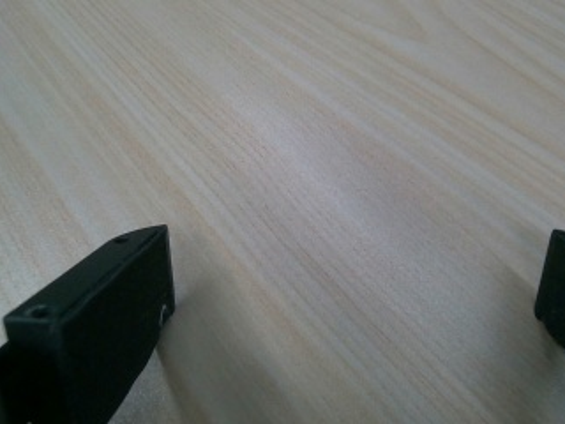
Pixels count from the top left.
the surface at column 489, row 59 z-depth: 132 millimeters
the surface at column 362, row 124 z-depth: 123 millimeters
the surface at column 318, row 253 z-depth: 104 millimeters
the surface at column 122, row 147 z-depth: 127 millimeters
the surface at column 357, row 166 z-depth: 115 millimeters
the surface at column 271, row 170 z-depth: 117 millimeters
